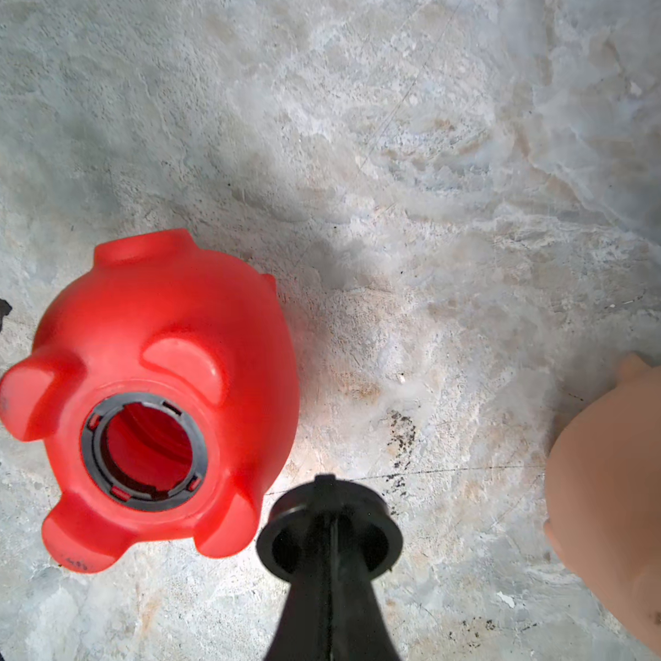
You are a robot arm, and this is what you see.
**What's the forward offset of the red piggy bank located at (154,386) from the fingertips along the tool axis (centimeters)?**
3.8 cm

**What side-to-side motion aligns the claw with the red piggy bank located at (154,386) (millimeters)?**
57 mm to the left

